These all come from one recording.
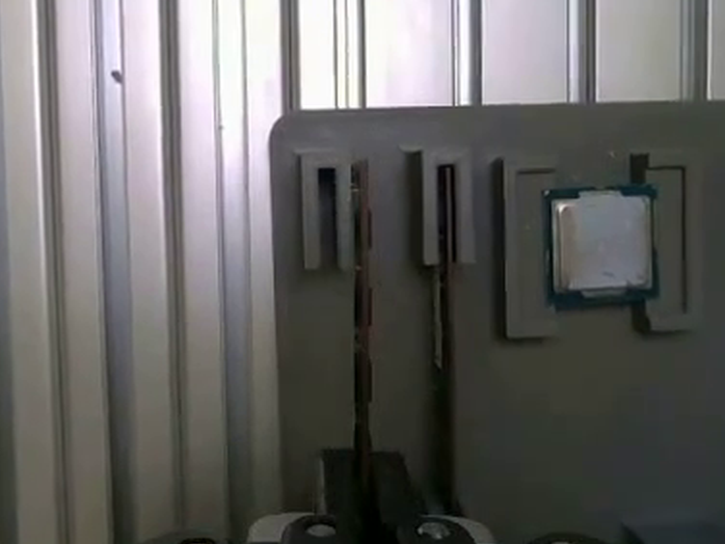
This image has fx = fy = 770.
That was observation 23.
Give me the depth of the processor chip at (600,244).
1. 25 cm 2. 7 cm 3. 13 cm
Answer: 1
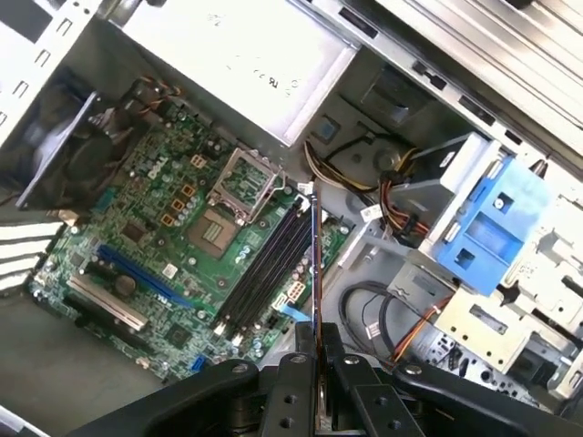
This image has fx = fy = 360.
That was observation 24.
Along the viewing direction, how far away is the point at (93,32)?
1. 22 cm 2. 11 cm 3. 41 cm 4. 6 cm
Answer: 1
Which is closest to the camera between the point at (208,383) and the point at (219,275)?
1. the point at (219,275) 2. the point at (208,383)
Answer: 2
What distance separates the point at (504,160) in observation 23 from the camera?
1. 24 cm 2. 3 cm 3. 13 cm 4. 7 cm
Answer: 1
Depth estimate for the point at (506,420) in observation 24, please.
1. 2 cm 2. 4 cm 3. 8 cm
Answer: 3
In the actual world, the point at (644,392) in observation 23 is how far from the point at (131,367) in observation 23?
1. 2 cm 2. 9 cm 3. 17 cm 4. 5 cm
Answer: 3
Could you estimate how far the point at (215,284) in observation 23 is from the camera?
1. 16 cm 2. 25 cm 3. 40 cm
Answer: 2
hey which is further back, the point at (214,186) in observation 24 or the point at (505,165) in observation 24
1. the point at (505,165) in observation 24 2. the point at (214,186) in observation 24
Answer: 2
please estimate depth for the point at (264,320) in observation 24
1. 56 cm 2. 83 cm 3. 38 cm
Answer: 3
